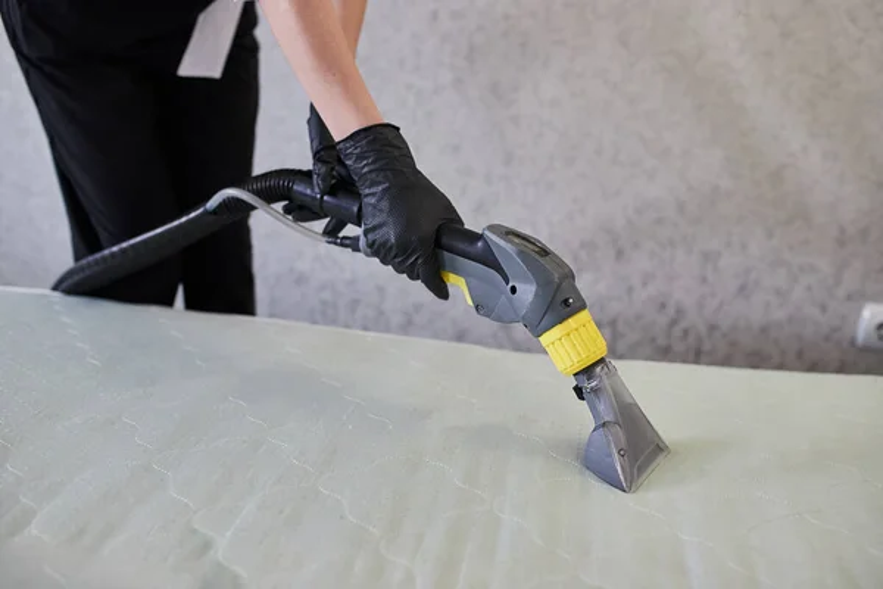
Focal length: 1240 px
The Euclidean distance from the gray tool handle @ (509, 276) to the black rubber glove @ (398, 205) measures 12.0 cm.
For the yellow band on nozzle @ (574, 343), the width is 5.0 cm.
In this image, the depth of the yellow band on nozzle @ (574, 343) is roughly 110.0 cm.
